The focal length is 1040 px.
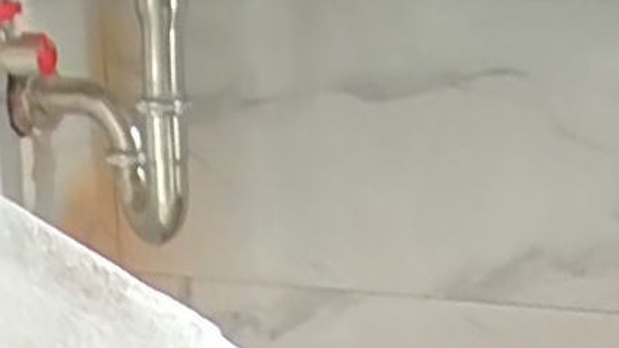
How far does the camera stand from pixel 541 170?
0.98 metres

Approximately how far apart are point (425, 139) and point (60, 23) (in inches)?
15.10

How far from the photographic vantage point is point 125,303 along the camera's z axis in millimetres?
377

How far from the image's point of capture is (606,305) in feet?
3.17

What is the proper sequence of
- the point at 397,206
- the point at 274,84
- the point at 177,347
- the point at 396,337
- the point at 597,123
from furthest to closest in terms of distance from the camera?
the point at 274,84
the point at 397,206
the point at 396,337
the point at 597,123
the point at 177,347

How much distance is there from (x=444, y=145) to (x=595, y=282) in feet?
0.71

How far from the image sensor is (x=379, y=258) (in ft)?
4.21

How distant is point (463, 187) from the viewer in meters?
1.10

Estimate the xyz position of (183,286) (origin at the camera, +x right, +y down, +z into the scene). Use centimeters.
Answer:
(-12.6, 11.3, 104.8)

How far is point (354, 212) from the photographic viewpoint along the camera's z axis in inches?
49.12

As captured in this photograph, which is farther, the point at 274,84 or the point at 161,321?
the point at 274,84

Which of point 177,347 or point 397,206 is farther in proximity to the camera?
point 397,206

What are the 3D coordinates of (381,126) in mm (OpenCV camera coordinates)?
(78, -51, 1118)

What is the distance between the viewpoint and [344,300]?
104.6 centimetres

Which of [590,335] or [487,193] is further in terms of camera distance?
[487,193]

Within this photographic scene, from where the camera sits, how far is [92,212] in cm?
104.4

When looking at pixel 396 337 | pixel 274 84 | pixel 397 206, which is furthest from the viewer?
pixel 274 84

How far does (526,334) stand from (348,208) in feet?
1.07

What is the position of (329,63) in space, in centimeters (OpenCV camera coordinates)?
(2.5, -13.6, 127.4)

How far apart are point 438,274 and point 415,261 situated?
0.03m

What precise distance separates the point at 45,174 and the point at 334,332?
34.0 cm

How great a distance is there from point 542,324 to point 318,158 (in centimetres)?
36.5

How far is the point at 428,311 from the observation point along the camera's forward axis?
1015 mm
